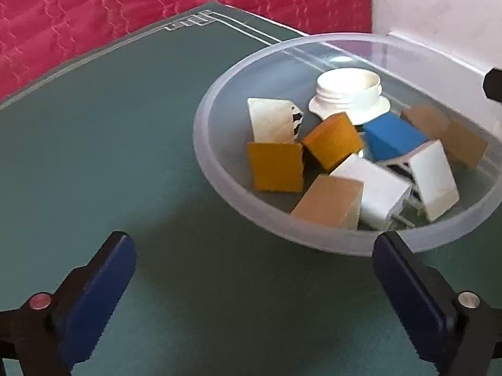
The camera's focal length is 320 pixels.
Prompt: Looking at the orange block near [275, 172], how wide is it? Roughly is fine. Spell it out.
Response: Three centimetres

Prompt: Which is closer to where the photo was taken from, the bare green table near [58, 173] or the tan block near [326, 207]?
Response: The tan block

Prompt: Can you tell how far the orange block near [275, 172] is from the camera? Roughly is fine. Spell it out.
Response: Eighteen centimetres

